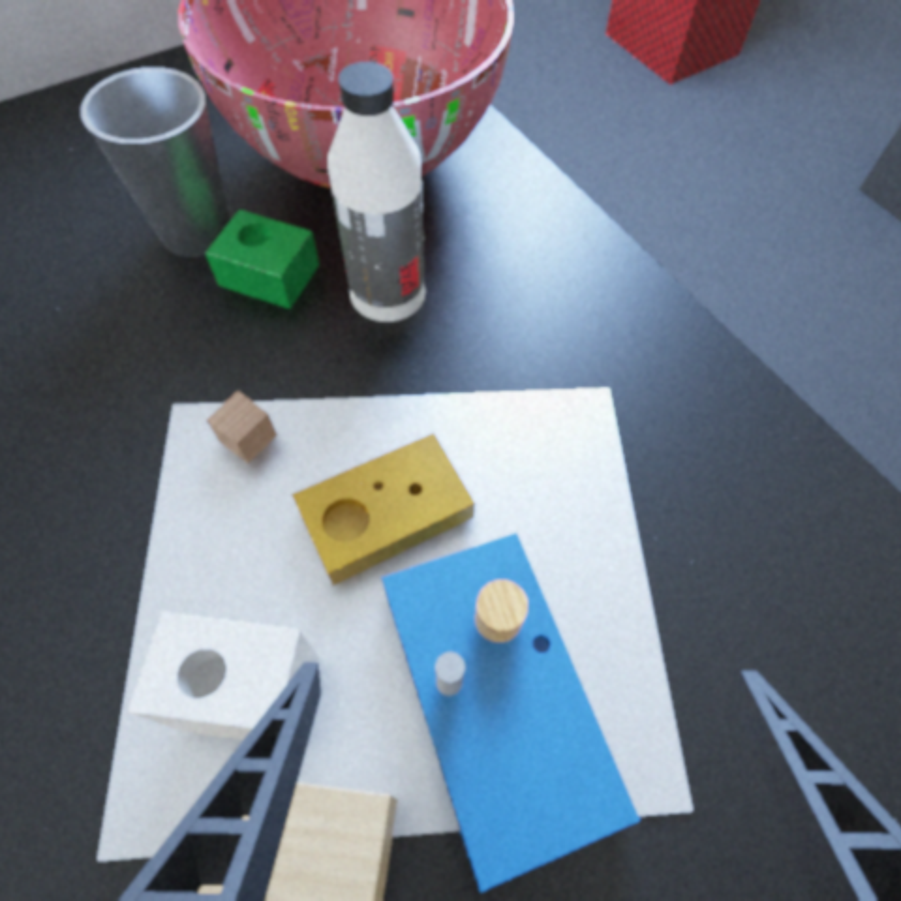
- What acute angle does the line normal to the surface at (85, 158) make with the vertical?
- 0°
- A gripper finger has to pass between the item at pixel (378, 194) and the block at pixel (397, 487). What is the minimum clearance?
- 0.116 m
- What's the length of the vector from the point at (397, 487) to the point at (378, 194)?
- 0.178 m
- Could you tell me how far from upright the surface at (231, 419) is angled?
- 90°
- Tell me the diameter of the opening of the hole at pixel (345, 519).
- 0.029 m
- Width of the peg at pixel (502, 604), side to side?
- 0.026 m
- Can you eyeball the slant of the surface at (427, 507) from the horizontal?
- 0°
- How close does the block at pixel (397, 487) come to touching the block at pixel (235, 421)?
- 0.048 m
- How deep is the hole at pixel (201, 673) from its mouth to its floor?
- 0.021 m
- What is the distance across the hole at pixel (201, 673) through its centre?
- 0.023 m
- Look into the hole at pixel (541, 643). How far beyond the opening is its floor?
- 0.007 m
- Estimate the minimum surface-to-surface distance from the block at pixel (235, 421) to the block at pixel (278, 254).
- 0.097 m
